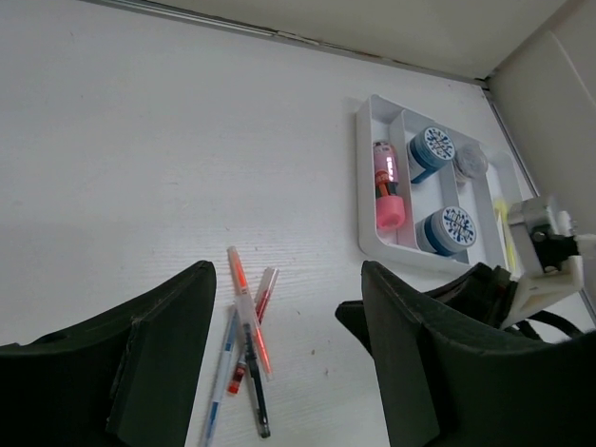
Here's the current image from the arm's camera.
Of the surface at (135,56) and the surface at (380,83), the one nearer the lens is the surface at (135,56).
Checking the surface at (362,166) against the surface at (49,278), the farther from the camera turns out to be the surface at (362,166).
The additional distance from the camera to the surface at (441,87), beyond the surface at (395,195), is 25 cm.
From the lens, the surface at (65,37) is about 46 cm away.
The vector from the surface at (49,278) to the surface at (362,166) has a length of 41 cm.
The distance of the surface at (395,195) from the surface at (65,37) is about 47 cm.
